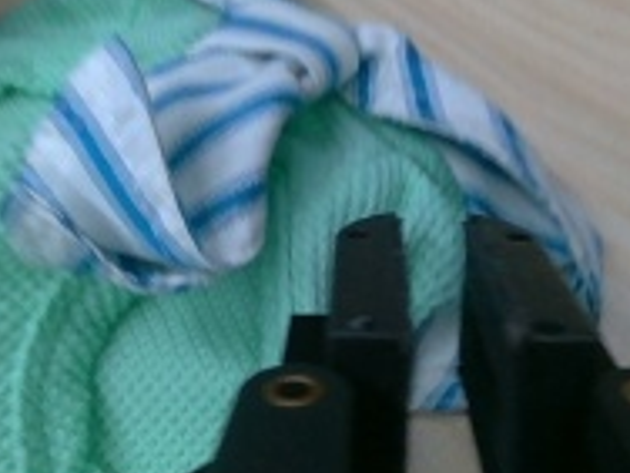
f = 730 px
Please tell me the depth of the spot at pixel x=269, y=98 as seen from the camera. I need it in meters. Around 0.105 m.
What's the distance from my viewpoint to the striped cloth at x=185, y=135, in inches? Maybe 4.0 in.
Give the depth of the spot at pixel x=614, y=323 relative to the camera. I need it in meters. The spot at pixel x=614, y=323 sits about 0.131 m away.
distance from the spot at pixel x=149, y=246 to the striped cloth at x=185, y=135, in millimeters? approx 19 mm
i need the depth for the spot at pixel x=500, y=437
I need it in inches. Looks like 3.0 in.
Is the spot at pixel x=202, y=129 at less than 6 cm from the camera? no
